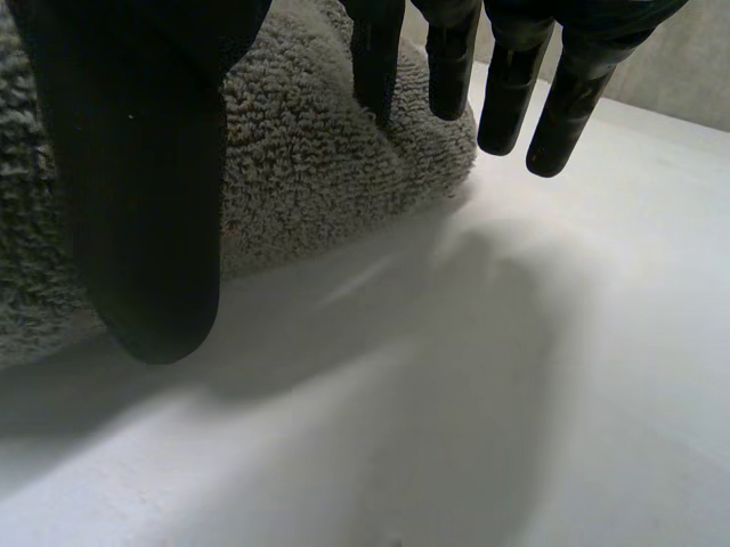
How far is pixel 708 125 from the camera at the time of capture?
0.52m

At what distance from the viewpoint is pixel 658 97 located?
0.54 m

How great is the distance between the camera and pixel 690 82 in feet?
1.70

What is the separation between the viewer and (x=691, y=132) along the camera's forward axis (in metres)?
0.49

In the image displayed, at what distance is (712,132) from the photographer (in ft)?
1.62

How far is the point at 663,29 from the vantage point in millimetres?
520
